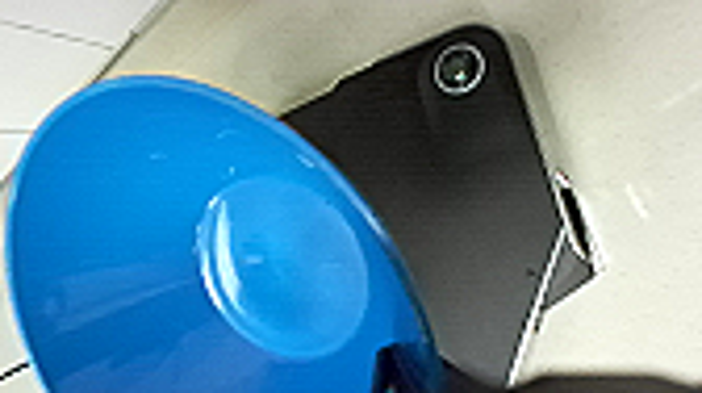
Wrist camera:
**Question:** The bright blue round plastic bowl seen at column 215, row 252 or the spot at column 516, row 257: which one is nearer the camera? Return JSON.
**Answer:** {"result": "bright blue round plastic bowl seen at column 215, row 252"}

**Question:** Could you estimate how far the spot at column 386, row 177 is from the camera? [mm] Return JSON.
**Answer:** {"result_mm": 458}

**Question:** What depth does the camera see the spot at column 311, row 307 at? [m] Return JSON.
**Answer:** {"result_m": 0.177}

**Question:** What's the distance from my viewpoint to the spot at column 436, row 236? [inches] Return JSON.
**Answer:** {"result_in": 16.9}

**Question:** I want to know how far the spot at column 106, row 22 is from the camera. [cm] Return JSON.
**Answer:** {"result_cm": 92.3}

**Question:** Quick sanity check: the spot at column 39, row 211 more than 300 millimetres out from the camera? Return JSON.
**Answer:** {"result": false}

